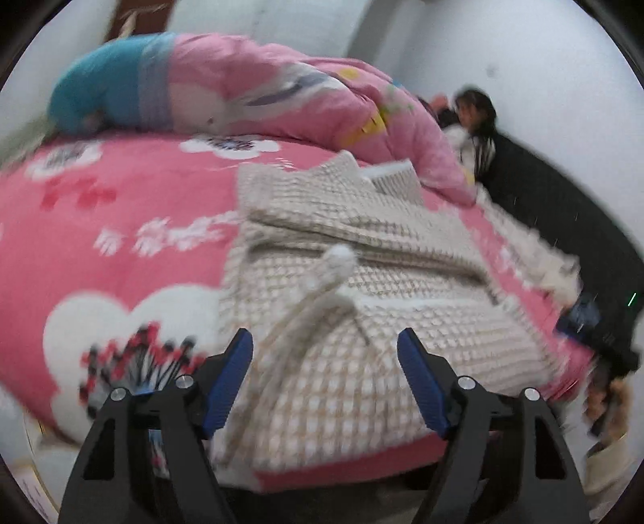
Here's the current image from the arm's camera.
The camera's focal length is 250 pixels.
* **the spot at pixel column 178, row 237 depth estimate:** 23.2 centimeters.
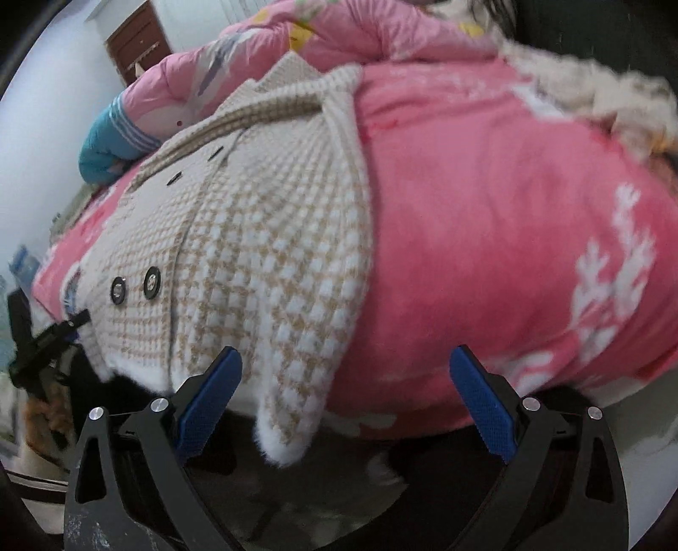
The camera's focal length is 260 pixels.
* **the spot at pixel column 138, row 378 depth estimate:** 14.4 centimeters.
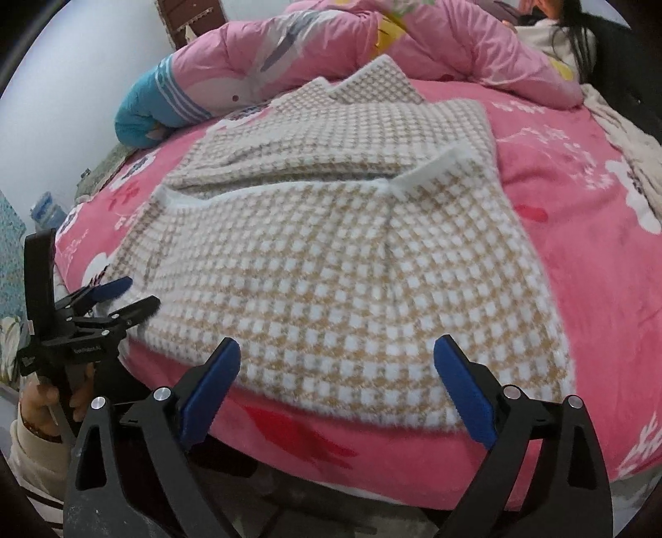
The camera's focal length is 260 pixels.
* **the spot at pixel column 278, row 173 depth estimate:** 21.3 centimeters.
